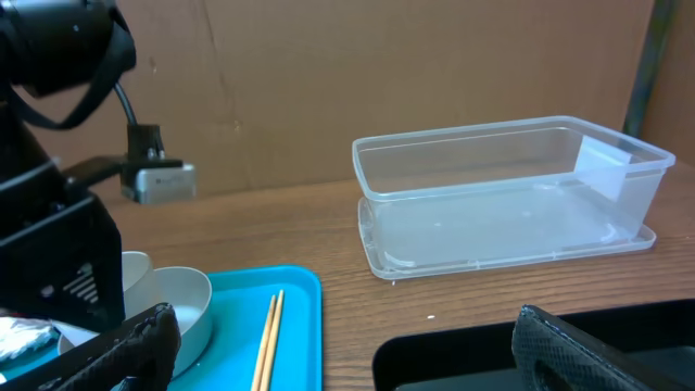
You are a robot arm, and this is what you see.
How do I get my jaws over to the black tray near (456, 364)? Need all three directions. Answer in cm. Return JSON. Count right and down and forward as positive. -> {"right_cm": 8.5, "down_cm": 15.9, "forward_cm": 11.9}
